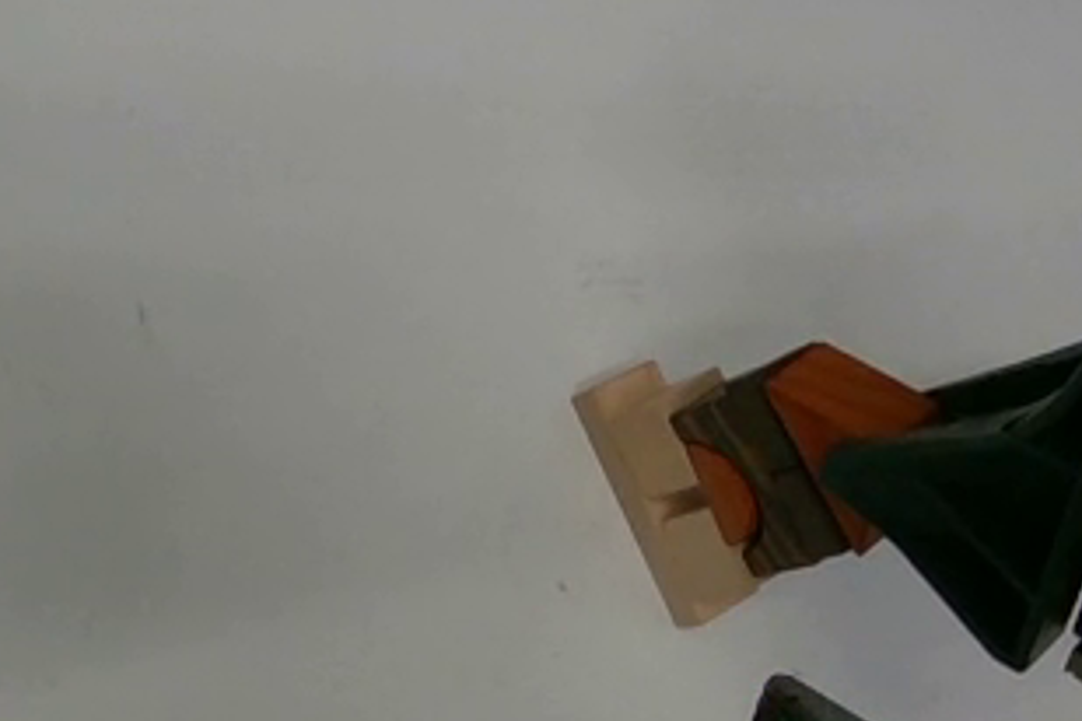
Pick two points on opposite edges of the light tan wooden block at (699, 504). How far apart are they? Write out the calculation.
Real span ≈ 8.9 cm
Edges: (634, 364), (743, 599)
Span in pixels = √((743 − 634)² + (599 − 364)²) = 259 px
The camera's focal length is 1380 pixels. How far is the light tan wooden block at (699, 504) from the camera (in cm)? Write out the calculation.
Depth = focal length × real span / span in pixels = 1380 × 8.9 / 259 = 47.4 cm
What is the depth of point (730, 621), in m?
0.49
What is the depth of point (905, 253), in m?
0.56
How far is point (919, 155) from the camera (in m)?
0.57
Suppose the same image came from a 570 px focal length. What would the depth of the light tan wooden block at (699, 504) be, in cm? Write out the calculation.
Depth = focal length × real span / span in pixels = 570 × 8.9 / 259 = 19.6 cm
